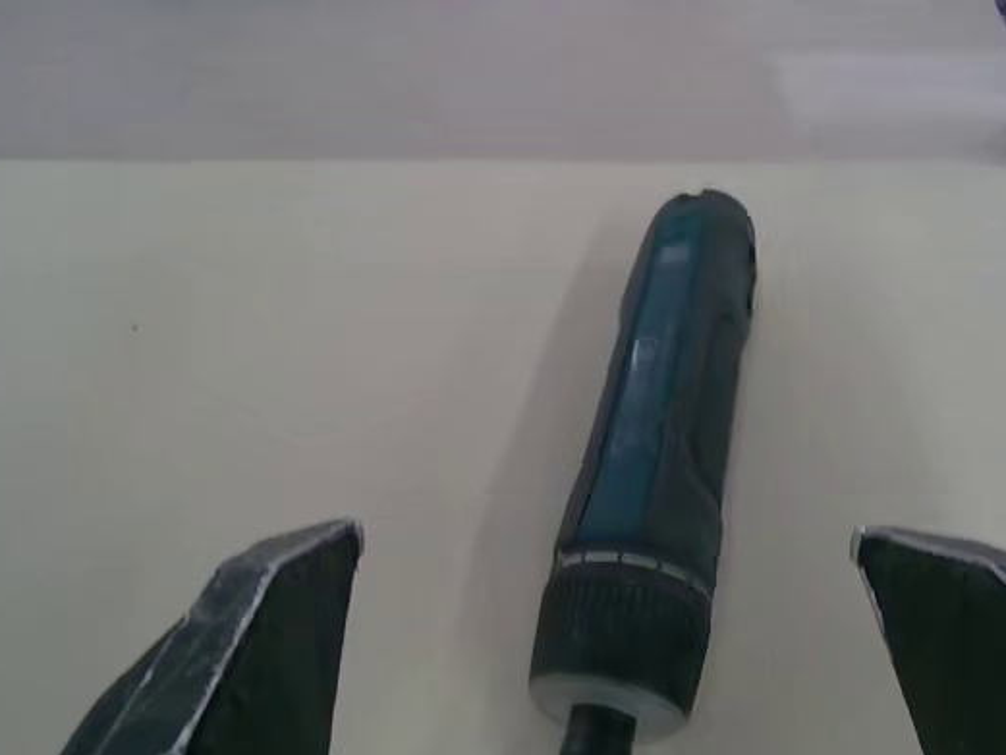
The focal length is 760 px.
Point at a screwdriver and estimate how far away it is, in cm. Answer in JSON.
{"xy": [620, 647], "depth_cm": 14.7}
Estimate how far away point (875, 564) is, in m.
0.099
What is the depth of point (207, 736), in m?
0.060
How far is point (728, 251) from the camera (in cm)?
22.2
